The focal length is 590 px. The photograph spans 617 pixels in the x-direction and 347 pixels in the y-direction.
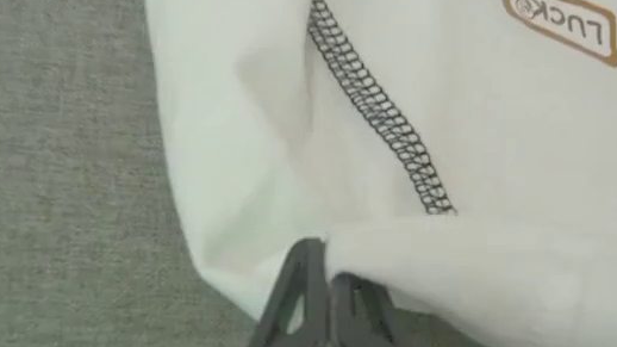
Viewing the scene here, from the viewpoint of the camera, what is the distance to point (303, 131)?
0.14 m

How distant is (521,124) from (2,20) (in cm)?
13.9

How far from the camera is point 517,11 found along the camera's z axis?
7.12 inches

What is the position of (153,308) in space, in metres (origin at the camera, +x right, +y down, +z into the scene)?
(-0.034, 0.030, 0.133)

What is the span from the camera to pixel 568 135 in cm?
16.8

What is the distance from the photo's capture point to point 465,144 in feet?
0.52

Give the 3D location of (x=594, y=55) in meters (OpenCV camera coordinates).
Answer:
(0.090, -0.037, 0.181)

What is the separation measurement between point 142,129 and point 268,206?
4.2cm

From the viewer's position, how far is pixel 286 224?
126 millimetres

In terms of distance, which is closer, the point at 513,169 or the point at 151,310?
the point at 151,310

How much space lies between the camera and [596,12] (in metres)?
0.19

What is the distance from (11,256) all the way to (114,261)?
0.069 feet

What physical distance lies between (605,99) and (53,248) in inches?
6.18

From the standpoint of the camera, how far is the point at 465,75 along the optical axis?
0.17 metres

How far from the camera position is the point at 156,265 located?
0.14 m

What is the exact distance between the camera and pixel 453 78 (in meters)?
0.17

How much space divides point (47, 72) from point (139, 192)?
38 mm

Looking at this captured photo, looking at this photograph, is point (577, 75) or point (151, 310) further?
point (577, 75)

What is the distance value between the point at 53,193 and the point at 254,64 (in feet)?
0.17

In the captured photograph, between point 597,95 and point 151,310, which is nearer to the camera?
point 151,310

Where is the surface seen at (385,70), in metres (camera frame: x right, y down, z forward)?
(0.020, -0.028, 0.160)
